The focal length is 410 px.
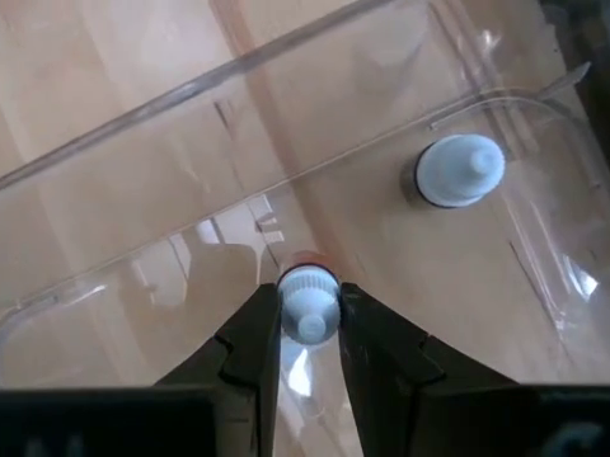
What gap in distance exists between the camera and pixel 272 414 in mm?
83

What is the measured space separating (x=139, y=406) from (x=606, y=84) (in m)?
0.15

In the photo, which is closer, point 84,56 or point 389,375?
point 389,375

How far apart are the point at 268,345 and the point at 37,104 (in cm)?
13.4

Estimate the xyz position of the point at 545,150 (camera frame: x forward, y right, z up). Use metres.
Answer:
(0.136, 0.076, 0.025)

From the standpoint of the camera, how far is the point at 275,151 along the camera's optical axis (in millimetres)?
141

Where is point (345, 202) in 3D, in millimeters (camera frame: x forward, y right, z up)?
(140, 13, 9)

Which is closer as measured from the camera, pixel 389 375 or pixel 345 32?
pixel 389 375

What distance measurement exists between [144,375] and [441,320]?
10.7 centimetres

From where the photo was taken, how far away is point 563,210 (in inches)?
5.38

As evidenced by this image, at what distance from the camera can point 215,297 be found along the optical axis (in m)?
0.14

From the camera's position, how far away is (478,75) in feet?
0.45

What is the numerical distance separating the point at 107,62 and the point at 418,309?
0.455ft

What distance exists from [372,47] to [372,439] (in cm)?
11.6

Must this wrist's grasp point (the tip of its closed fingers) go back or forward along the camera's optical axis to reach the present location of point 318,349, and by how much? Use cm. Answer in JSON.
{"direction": "forward", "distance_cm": 3.4}

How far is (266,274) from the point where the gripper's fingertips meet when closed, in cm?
3.7

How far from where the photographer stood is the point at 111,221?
0.14m

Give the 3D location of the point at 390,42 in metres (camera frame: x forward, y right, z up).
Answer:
(0.137, 0.028, 0.061)

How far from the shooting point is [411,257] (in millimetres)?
140

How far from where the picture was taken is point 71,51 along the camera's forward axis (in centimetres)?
14.2

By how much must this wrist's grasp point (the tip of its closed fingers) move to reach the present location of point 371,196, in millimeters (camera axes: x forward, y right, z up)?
(30, 20, 30)

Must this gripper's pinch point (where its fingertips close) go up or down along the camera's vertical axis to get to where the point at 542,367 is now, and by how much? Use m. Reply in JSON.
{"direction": "down", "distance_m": 0.027}

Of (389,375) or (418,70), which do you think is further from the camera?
(418,70)

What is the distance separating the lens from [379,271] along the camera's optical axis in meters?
0.14

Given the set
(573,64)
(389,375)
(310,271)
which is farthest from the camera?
(573,64)

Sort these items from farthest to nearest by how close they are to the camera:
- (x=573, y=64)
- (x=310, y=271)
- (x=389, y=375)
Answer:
(x=573, y=64) → (x=310, y=271) → (x=389, y=375)

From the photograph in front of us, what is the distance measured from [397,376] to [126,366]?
11.8 centimetres
